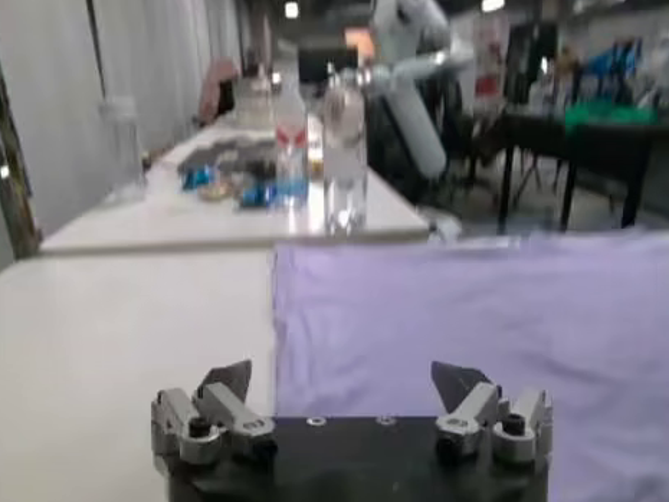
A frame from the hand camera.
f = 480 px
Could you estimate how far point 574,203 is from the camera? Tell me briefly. Point 574,203 is at a depth of 108.0 inches.
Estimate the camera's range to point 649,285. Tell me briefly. Point 649,285 has a depth from the camera of 15.7 inches.
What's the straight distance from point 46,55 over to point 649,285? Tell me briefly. Straight-line distance, point 46,55 to point 649,285: 98.4 inches.
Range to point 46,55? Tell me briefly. The distance from the camera to point 46,55 is 82.9 inches.
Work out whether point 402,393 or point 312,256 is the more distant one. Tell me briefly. Of point 402,393 and point 312,256, the more distant from the viewpoint is point 312,256.
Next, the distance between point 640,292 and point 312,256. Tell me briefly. A string stretched from point 640,292 to point 312,256 would measure 11.2 inches.
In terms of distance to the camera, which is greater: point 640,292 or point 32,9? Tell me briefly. Of the pair point 640,292 and point 32,9, the one farther out is point 32,9.
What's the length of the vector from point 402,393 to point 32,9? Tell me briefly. The estimated distance from point 32,9 to point 402,393 is 97.6 inches.
